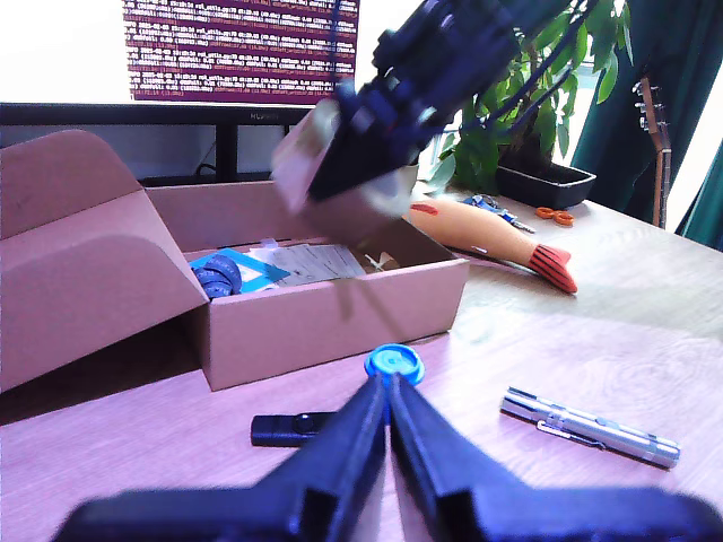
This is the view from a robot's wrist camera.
From the camera, how far is the blue cup at (394, 361)?
A) 1.219m
B) 0.490m
C) 0.773m
D) 0.311m
=> D
please estimate depth for point (375, 164)
A) 0.075m
B) 0.156m
C) 0.323m
D) 0.670m
=> C
What's the straight distance from point (289, 174) over to the blue cup at (394, 361)?
A) 0.155m
B) 0.106m
=> A
Guess how far point (691, 129) is from the lens.
A) 1.086m
B) 2.099m
C) 4.057m
D) 0.562m
=> A
I need the actual distance from point (76, 197) to point (550, 323), not the on-screen one.
A) 0.418m
B) 0.705m
=> A
Find the depth of point (550, 323).
A) 1.013m
B) 0.467m
=> B
distance from camera to point (76, 197)?
A) 0.414m
B) 0.864m
=> A
What's the range from the camera to point (554, 378)?
A) 0.230m
B) 0.392m
=> B
